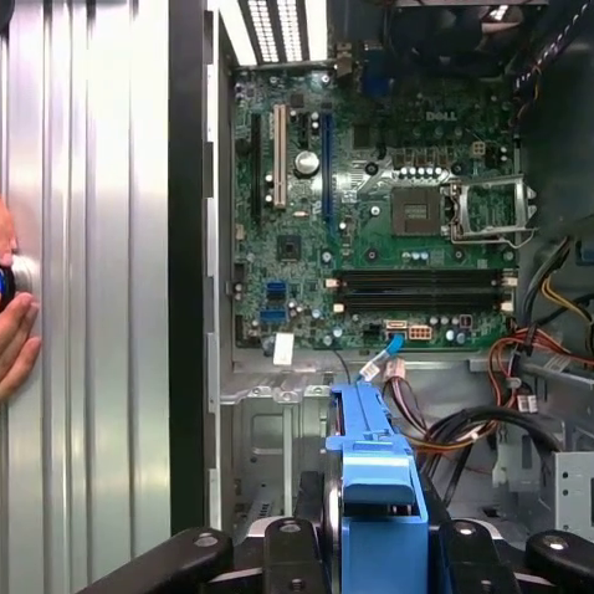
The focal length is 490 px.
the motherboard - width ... 10 inches
